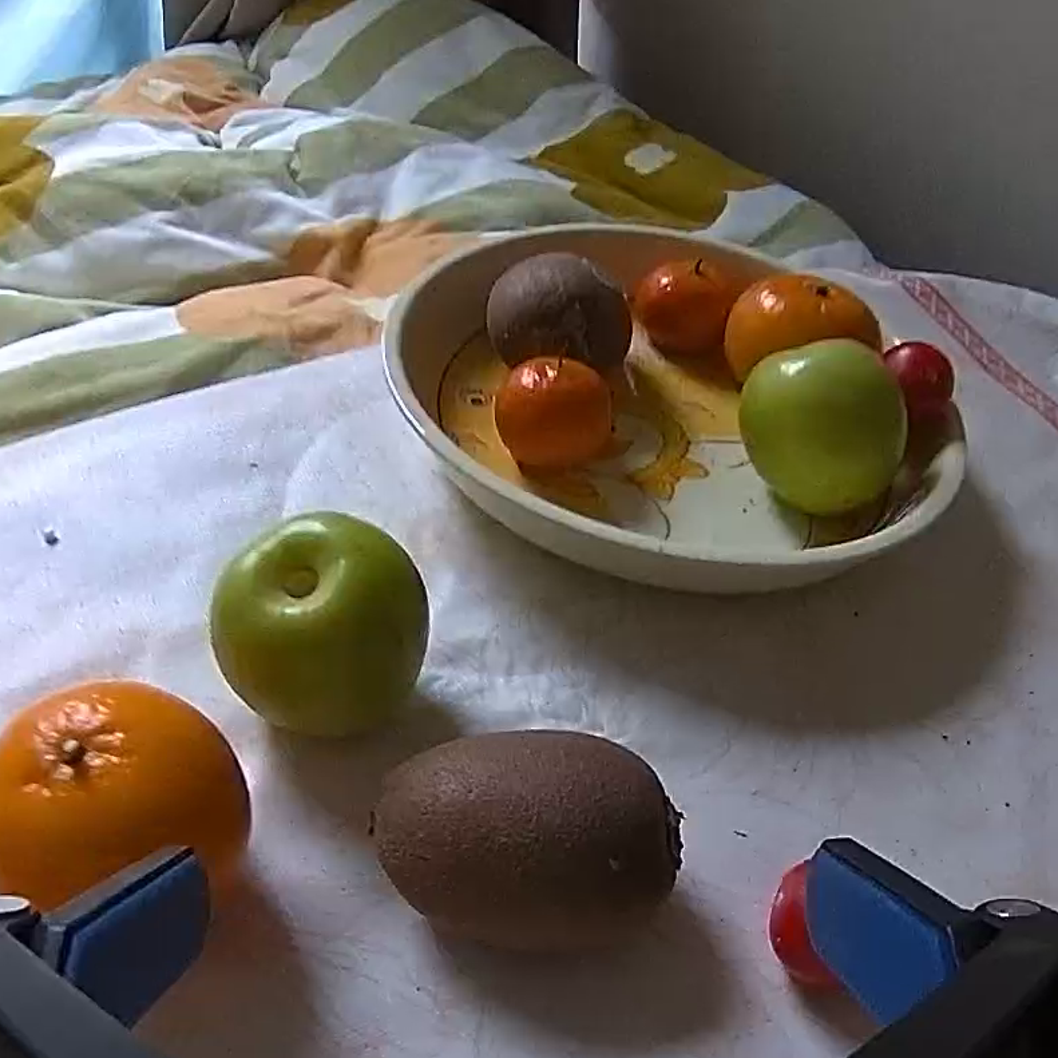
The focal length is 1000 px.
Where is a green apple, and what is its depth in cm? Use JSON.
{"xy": [321, 609], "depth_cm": 22.0}
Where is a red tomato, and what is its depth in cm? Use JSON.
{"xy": [923, 373], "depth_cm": 30.3}
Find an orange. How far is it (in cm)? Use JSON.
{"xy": [106, 772], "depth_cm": 18.2}
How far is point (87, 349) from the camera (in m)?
0.623
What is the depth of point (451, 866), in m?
0.199
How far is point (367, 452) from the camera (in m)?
0.324
